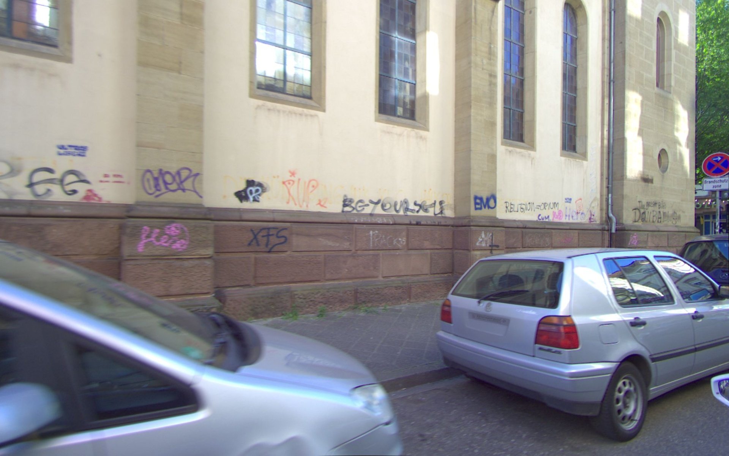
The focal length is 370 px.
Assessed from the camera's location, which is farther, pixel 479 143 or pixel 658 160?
pixel 658 160

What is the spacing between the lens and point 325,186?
673cm

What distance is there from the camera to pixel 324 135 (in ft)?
22.0

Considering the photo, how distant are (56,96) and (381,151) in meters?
4.98

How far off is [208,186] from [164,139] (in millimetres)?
954

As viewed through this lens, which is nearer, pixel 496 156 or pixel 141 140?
pixel 141 140

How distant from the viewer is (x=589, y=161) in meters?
11.1

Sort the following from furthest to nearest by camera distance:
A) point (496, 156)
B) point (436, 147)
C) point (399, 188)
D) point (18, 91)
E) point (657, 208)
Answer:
point (657, 208), point (496, 156), point (436, 147), point (399, 188), point (18, 91)

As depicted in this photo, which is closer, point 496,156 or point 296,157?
point 296,157

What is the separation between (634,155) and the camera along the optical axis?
11585 mm

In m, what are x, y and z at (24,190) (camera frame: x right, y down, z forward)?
(-4.26, -0.48, 4.65)

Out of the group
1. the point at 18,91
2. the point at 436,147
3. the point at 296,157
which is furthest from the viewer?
the point at 436,147

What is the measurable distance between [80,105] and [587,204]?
39.6ft

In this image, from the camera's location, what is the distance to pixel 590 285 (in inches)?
118

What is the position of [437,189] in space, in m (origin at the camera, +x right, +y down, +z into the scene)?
(1.54, -0.86, 8.13)

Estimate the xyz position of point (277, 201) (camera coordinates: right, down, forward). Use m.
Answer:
(-1.51, -0.47, 6.30)

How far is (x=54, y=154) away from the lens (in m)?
4.80

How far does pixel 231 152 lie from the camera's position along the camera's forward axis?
590cm

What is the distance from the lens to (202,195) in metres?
5.69

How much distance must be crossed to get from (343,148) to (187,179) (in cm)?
279

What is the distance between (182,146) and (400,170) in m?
4.04

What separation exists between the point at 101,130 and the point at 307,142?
9.68 feet

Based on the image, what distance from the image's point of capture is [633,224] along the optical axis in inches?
445
